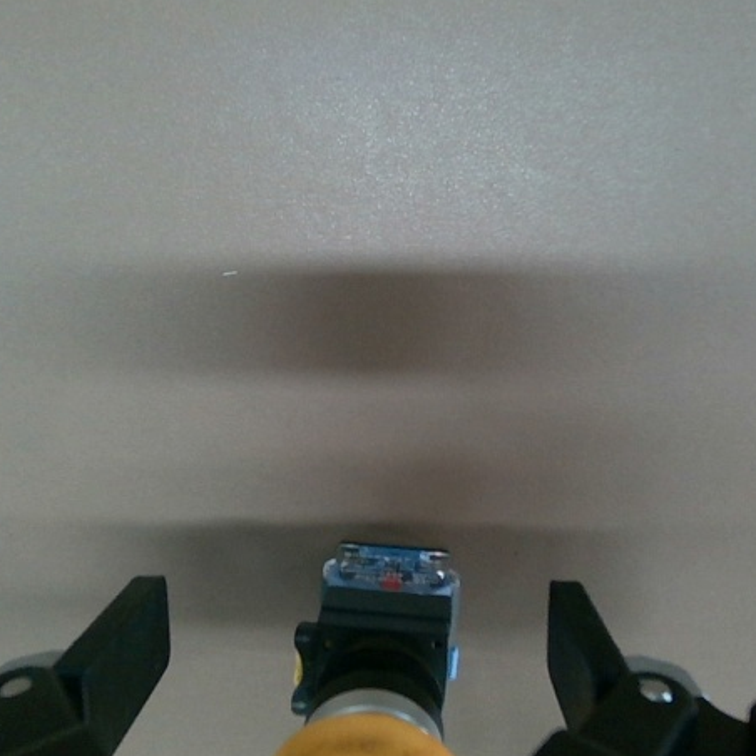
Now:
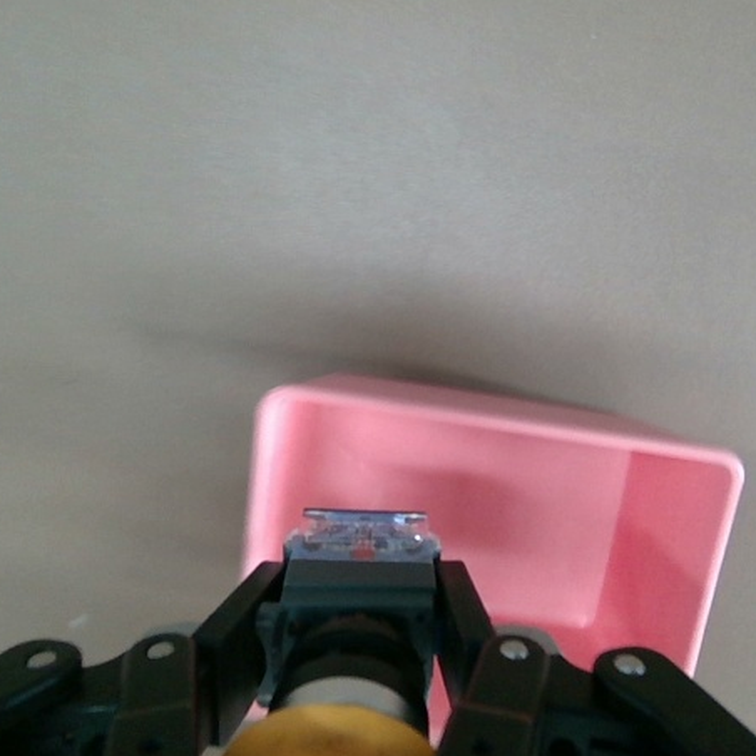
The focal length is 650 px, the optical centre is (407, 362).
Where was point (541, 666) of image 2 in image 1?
on the gripper
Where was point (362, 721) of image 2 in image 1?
moved
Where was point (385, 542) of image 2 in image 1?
moved
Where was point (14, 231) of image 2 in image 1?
out of view
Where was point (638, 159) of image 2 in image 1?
out of view
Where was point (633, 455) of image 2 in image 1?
out of view
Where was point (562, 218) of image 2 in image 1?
out of view
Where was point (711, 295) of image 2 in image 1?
out of view
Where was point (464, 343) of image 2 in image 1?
out of view
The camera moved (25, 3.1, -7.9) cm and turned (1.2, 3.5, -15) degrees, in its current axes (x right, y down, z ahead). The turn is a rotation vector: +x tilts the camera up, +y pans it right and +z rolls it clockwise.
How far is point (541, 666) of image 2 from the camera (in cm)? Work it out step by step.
Same point in image 1: it moves with the camera, so can't triangulate
Depth ≈ 10.7 cm
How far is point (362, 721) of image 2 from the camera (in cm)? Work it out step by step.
Same point in image 1: it moved, so can't triangulate
Depth ≈ 9.6 cm
